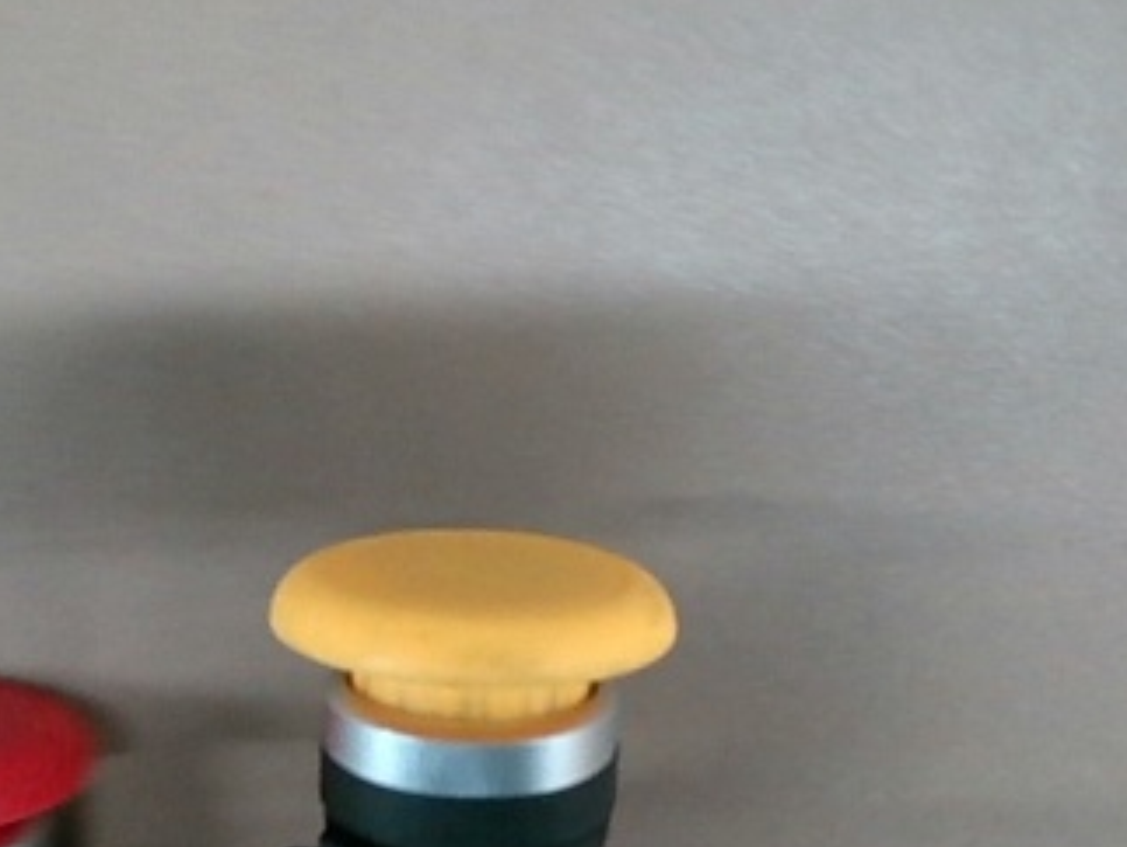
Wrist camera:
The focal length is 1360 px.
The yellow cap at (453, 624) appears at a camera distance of 0.126 m.
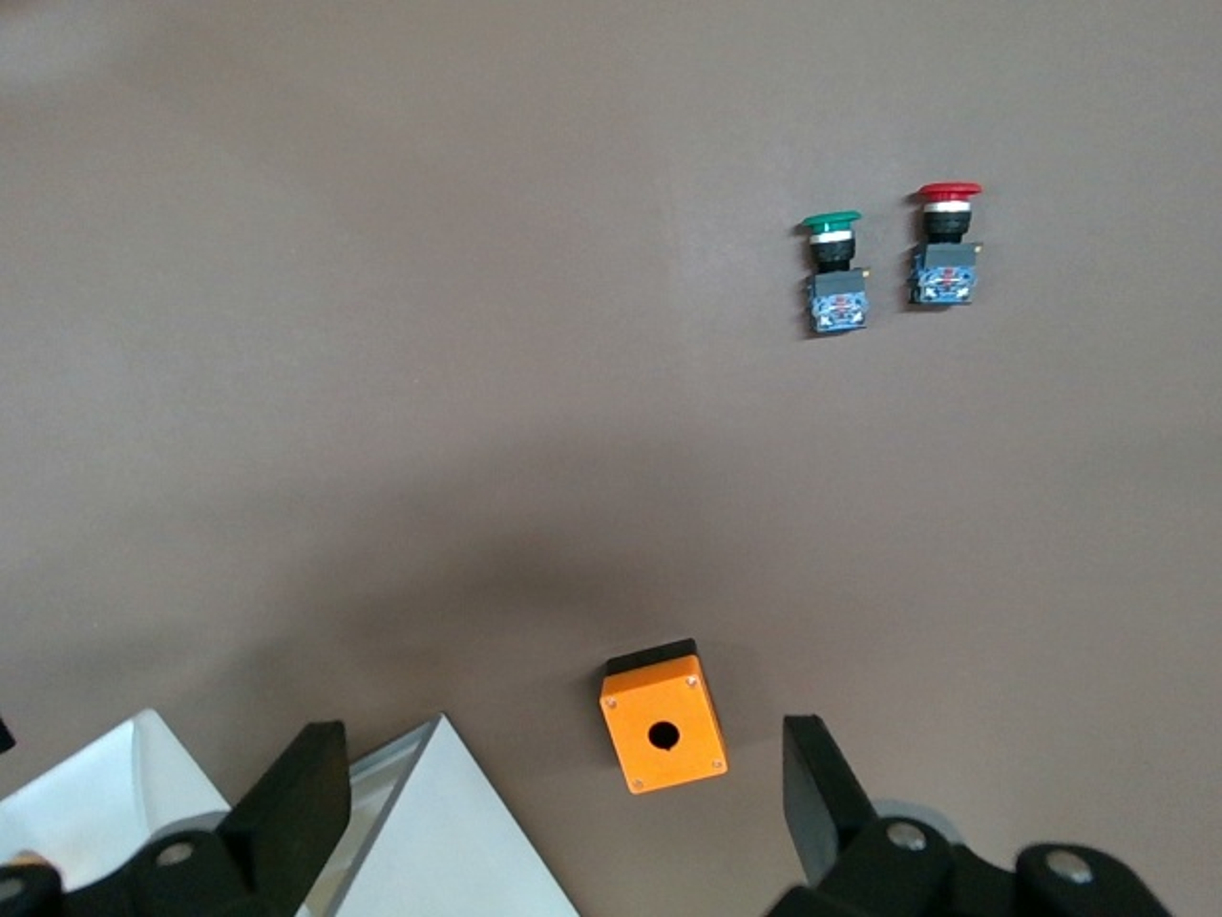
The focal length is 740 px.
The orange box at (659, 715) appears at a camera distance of 0.516 m.
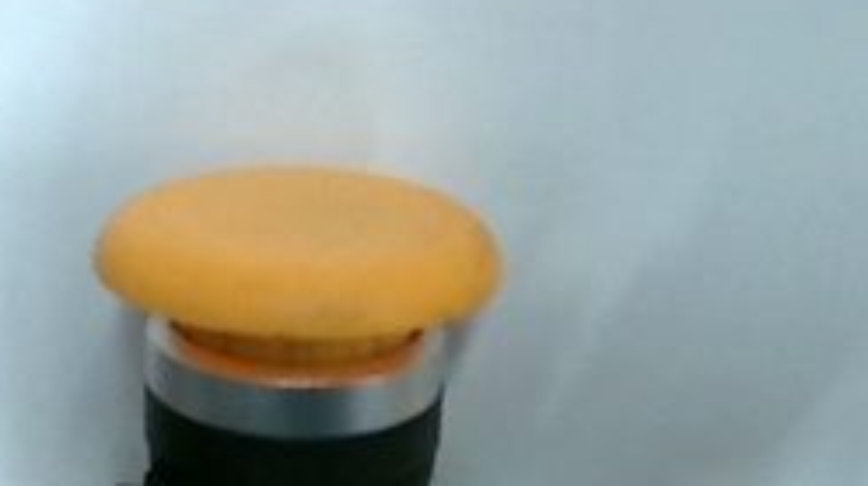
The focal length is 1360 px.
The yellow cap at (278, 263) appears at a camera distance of 0.118 m.
